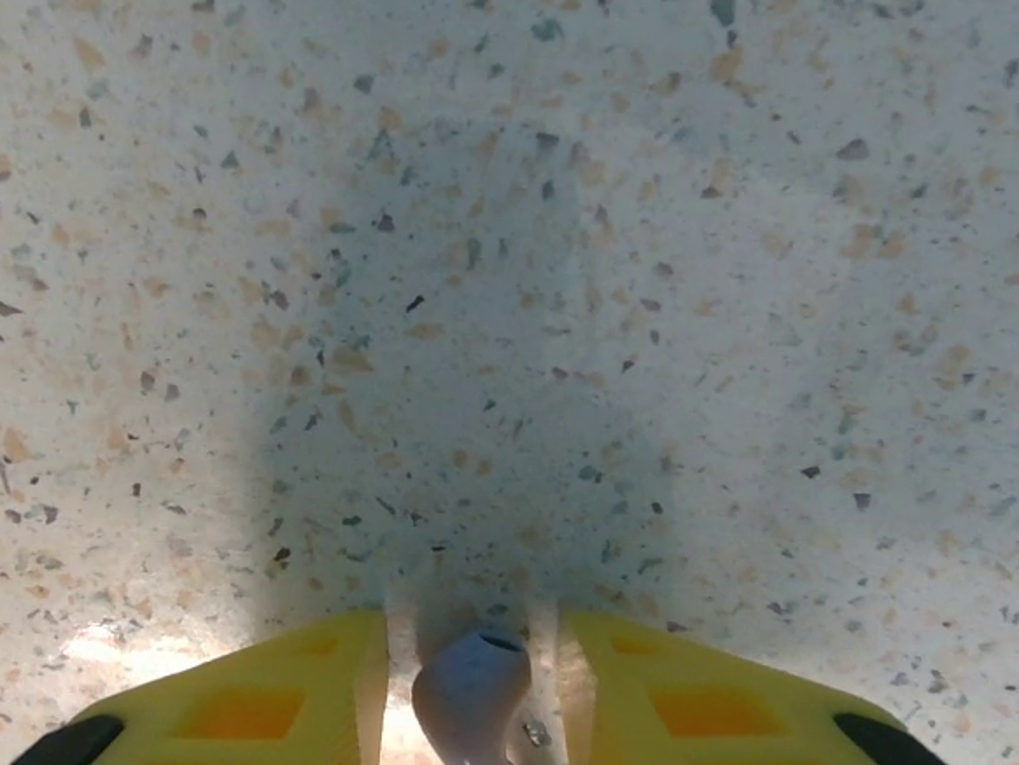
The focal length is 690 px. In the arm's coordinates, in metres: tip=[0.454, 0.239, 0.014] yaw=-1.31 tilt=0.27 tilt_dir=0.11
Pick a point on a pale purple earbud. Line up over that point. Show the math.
Pale purple earbud: pixel (468, 701)
Going straight down, the gripper lands at: (471, 643)
Error right in the image ≈ -0.001 m
Error up in the image ≈ -0.006 m
Image right, in the arm's axes = (cos(yaw), sin(yaw)) = (cos(-1.31), sin(-1.31)) = (0.258, -0.966)
Image up, in the arm's axes = (-sin(yaw), cos(yaw)) = (0.966, 0.258)
Move = error right × image right + error up × image up = -0.001 × (0.258, -0.966) + (-0.006) × (0.966, 0.258) = (-0.006, -0.001) m
Target = tip + move = (0.454, 0.239) + (-0.006, -0.001) = (0.448, 0.238) m
Length of the move = √((-0.006)² + (-0.001)²) = 0.006 m
Lined up before the move (within 0.02 m)? 0.006 < 0.02, so yes
